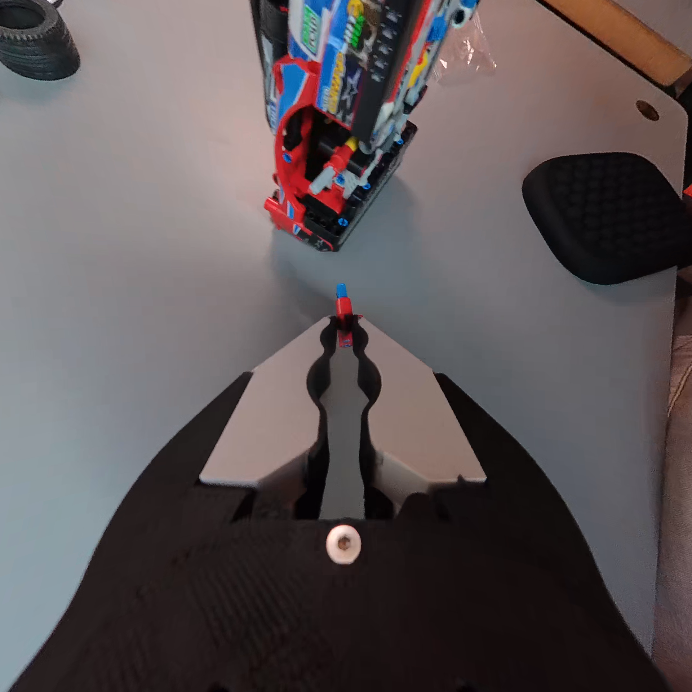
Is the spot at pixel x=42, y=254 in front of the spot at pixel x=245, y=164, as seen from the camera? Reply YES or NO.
YES
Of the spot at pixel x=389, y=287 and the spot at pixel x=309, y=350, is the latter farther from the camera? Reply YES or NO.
NO
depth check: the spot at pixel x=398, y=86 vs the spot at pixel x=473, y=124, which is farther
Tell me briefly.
The spot at pixel x=473, y=124, by depth.
